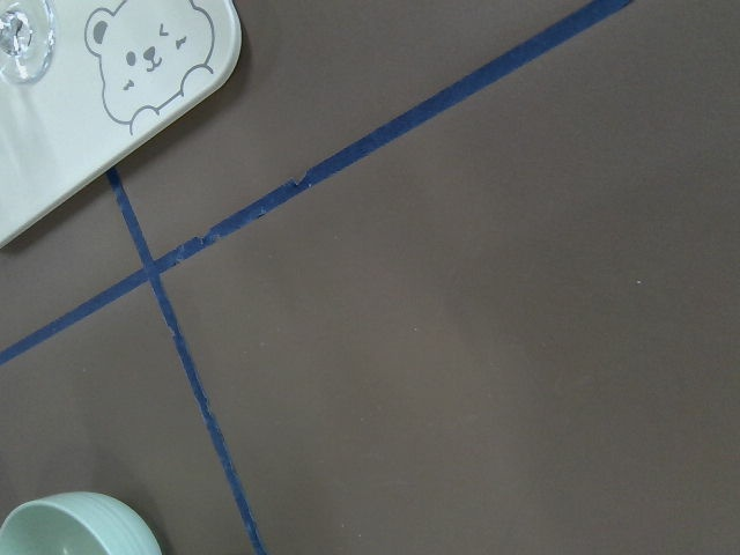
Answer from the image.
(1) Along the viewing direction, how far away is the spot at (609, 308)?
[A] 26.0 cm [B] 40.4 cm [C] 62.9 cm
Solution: A
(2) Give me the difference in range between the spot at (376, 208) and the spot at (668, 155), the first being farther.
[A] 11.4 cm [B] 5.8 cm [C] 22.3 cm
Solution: B
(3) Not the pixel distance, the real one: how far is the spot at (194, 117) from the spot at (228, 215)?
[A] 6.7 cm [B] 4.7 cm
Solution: A
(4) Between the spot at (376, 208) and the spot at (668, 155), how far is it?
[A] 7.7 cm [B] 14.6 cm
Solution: B
